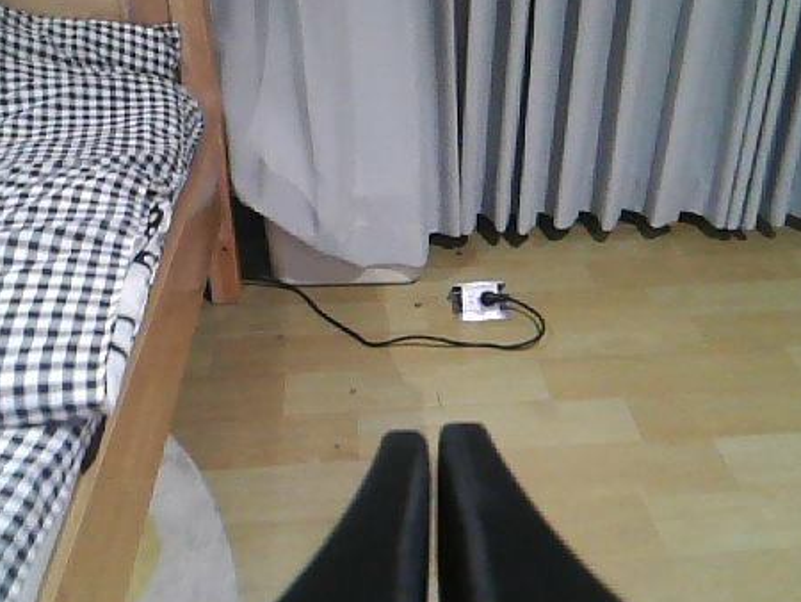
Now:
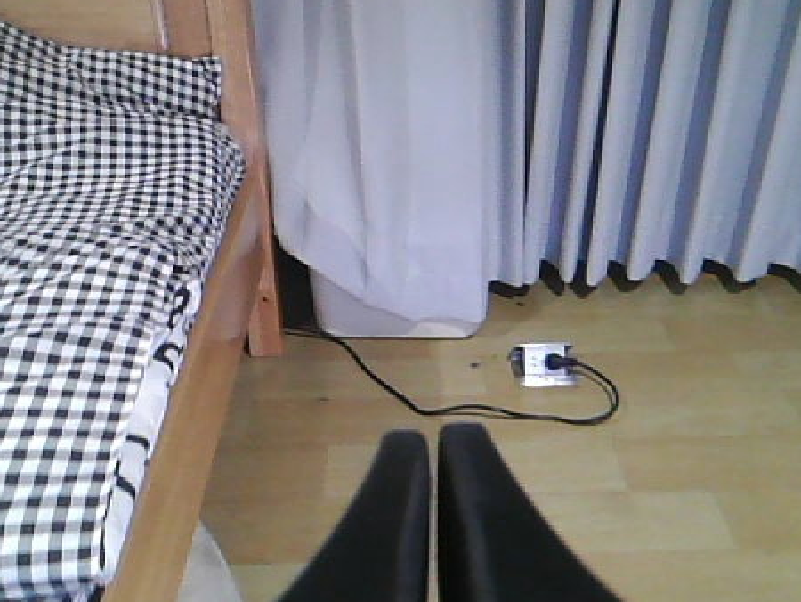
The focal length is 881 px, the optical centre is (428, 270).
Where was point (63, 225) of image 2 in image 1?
[48, 159]
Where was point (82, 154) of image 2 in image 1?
[58, 106]
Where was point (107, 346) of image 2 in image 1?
[98, 241]
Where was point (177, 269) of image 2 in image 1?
[150, 193]
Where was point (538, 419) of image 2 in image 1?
[474, 346]
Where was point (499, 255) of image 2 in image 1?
[438, 208]
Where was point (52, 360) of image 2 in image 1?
[53, 250]
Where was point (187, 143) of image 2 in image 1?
[152, 97]
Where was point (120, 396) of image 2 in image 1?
[111, 277]
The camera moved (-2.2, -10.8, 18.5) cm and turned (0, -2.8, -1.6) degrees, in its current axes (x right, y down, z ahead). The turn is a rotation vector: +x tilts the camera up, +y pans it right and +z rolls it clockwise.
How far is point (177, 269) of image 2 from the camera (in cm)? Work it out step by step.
Same point in image 1: (150, 193)
Lens distortion: small
With the camera's turn undone = (150, 193) rotated by (0, 2.8, 1.6) degrees = (199, 187)
Shift in y = 187 - 269 = -82 px
Pixels from centre = 187 - 270 = -83 px
Depth = (focal length * move down - pixels from centre * move ahead) / shift = (881 * (-10.8) - (-83) * 18.5) / (-82) = (-9514.8 - (-1535.5)) / (-82) = -7979.3 / (-82) = 97.3 cm
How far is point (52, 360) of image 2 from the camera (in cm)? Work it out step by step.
Same point in image 1: (53, 250)
Lens distortion: small
With the camera's turn undone = (53, 250) rotated by (0, 2.8, 1.6) degrees = (104, 241)
Shift in y = 241 - 360 = -119 px
Pixels from centre = 241 - 270 = -29 px
Depth = (focal length * move down - pixels from centre * move ahead) / shift = (881 * (-10.8) - (-29) * 18.5) / (-119) = (-9514.8 - (-536.5)) / (-119) = -8978.3 / (-119) = 75.4 cm
